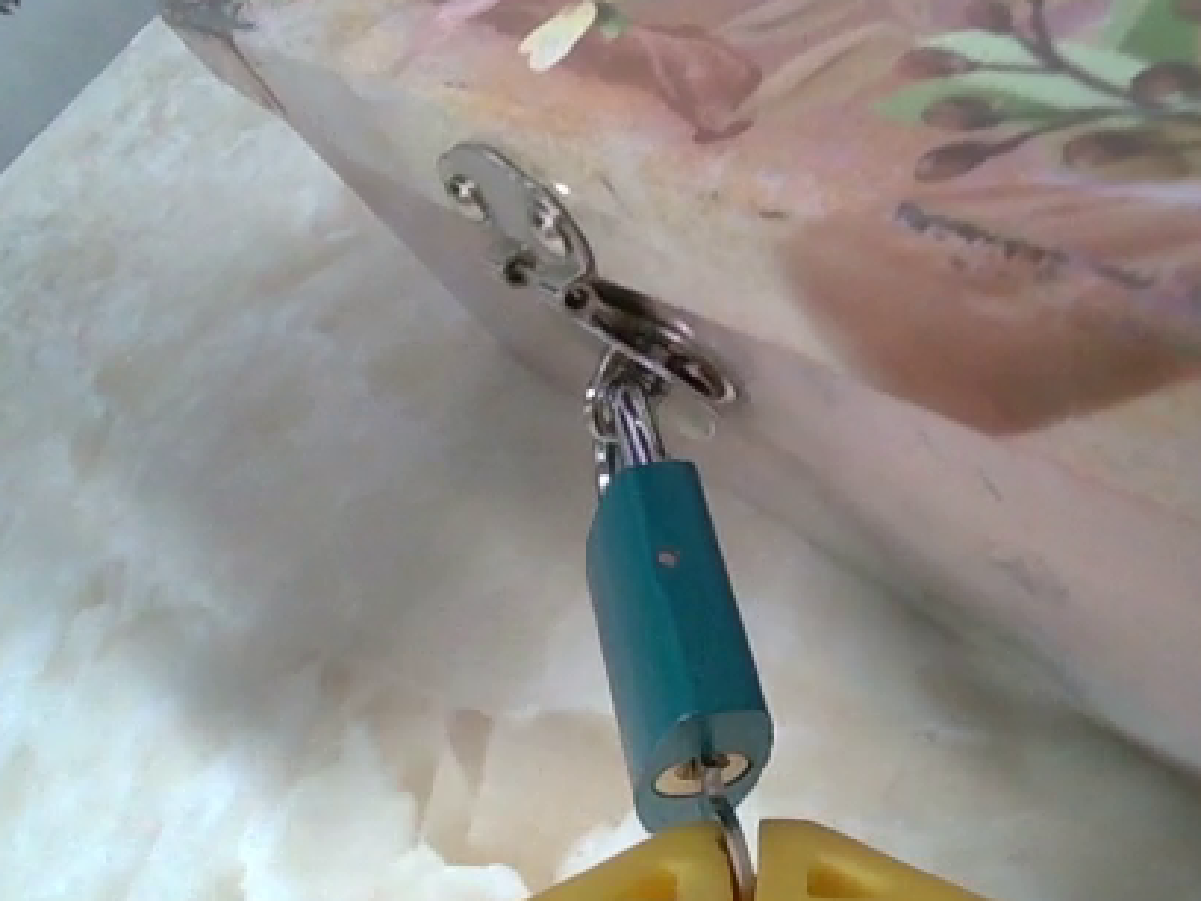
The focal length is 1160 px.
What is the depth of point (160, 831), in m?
0.198
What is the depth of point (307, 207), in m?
0.328
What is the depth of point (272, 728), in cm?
20.0
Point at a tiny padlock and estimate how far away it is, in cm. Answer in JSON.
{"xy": [684, 681], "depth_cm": 9.2}
